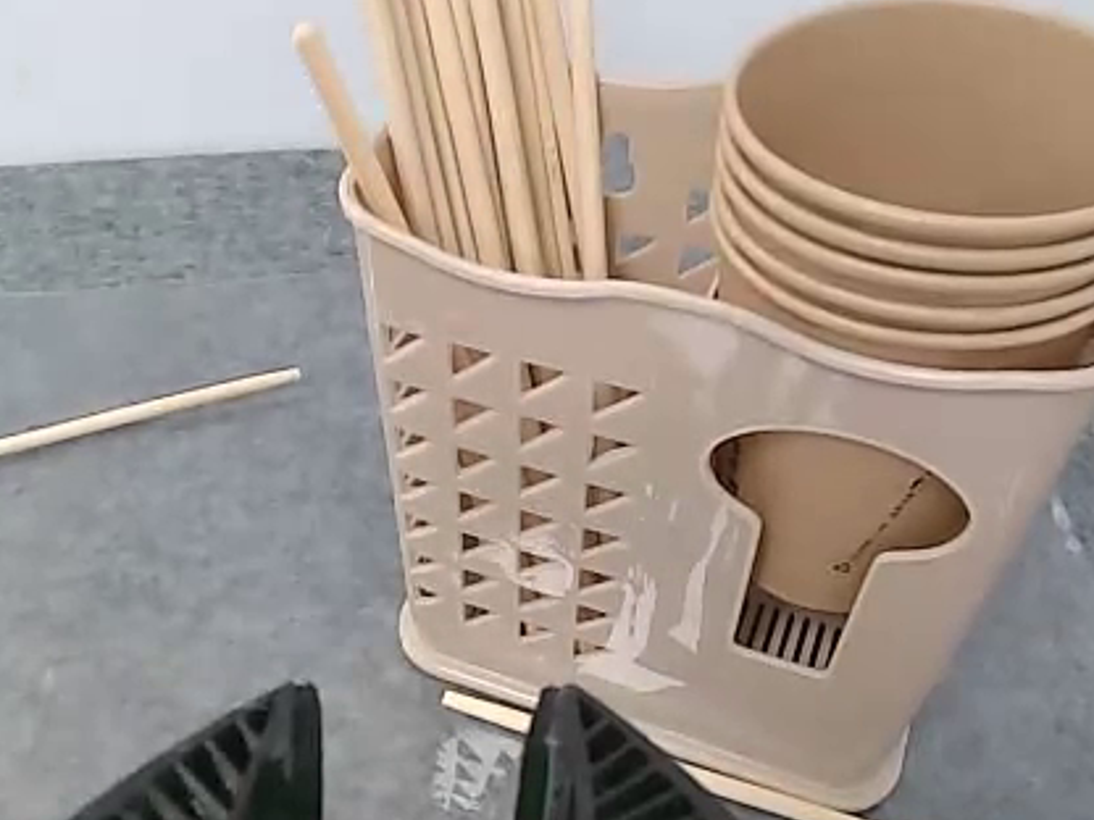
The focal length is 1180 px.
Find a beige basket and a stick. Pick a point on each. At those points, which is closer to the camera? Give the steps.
Beige basket: pixel (579, 547), depth: about 27.5 cm
Stick: pixel (35, 440), depth: about 41.1 cm
Compare the depths: 27.5 < 41.1
Answer: beige basket
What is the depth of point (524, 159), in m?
0.264
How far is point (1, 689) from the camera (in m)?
0.350
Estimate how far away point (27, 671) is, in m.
0.354
